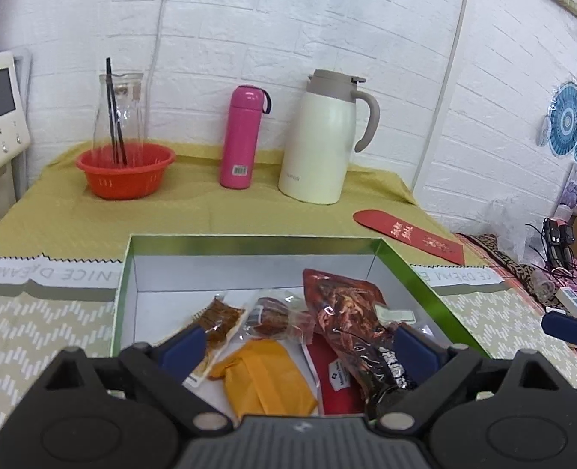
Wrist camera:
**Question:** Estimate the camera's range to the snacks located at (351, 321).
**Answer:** 26.2 cm

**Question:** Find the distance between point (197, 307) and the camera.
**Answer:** 30.0 cm

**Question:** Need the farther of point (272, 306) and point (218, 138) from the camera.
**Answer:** point (218, 138)

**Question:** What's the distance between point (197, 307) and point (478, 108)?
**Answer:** 85.1 cm

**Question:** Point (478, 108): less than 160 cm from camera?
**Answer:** yes

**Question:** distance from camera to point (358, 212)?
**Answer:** 61.4 cm

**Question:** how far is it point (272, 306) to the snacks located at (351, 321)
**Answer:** 7.2 cm

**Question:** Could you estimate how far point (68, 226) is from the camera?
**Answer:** 37.5 cm

